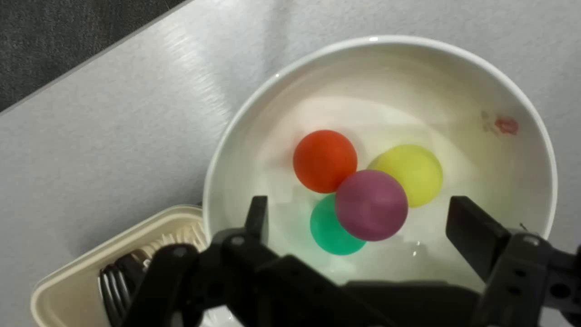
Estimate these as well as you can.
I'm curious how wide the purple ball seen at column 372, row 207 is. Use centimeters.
4.0 centimeters
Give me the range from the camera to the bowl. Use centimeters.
17.2 centimeters
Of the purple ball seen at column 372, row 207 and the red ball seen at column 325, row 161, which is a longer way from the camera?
the red ball
